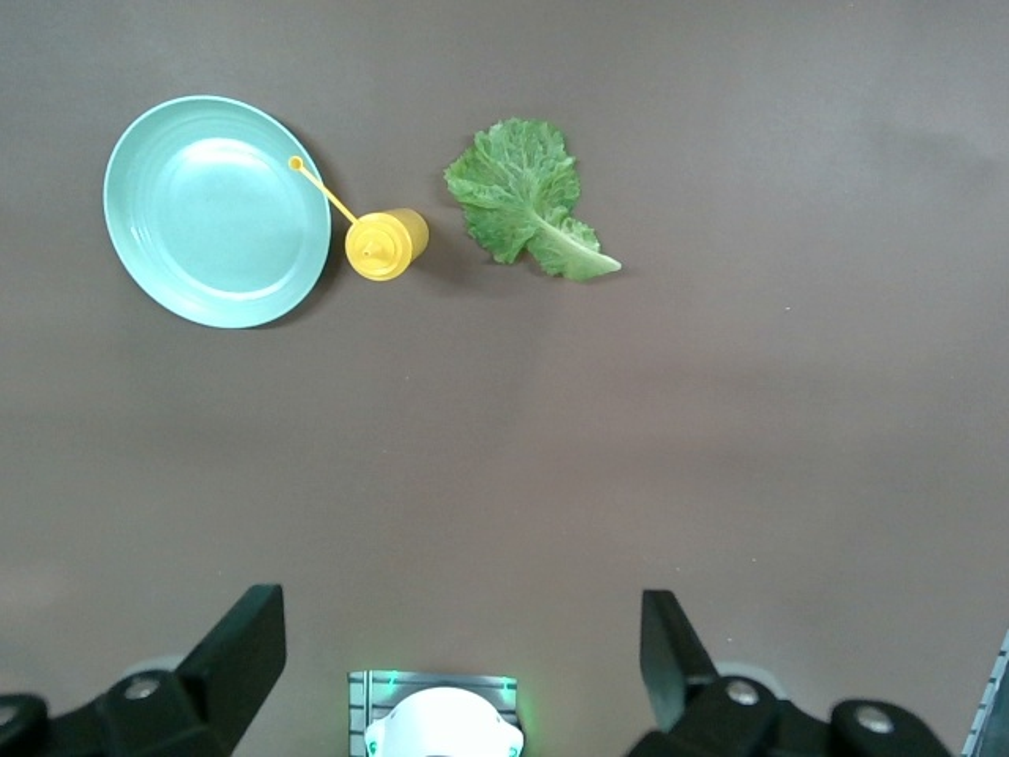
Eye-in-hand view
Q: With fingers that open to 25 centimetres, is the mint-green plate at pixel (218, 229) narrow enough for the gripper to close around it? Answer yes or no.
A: Yes
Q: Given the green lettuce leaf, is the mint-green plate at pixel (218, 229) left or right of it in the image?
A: left
